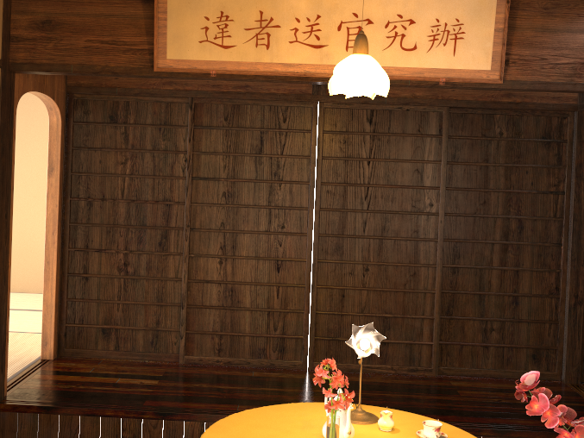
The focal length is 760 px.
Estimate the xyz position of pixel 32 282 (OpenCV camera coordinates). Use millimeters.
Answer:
(-2959, 722, 8651)

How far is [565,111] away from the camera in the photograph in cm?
569

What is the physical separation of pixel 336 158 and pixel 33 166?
438 centimetres

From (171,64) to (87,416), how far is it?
217cm

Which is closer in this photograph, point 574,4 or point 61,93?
point 574,4

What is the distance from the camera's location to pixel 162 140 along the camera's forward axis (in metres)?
5.73

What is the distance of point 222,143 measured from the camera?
569 centimetres

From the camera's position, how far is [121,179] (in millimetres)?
5747

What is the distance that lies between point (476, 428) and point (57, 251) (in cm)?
318

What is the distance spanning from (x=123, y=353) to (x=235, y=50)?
2.60 metres

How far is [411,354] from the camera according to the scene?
18.9 feet

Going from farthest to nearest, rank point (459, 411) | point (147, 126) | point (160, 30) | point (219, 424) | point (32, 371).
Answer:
point (147, 126) > point (32, 371) > point (459, 411) > point (160, 30) > point (219, 424)

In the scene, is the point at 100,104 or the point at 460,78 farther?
the point at 100,104

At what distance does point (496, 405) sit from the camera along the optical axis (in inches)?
200

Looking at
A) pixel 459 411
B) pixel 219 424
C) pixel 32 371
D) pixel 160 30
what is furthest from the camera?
pixel 32 371

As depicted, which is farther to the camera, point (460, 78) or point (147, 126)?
point (147, 126)

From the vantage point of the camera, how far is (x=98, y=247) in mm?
5773

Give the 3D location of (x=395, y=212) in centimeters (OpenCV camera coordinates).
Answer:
(76, -5, 569)

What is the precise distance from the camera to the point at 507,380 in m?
5.73

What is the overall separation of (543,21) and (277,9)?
1.56 m

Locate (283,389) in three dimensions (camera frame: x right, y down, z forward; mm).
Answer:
(-60, 1148, 5211)

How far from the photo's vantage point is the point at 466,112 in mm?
5693

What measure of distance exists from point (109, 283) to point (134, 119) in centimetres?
126
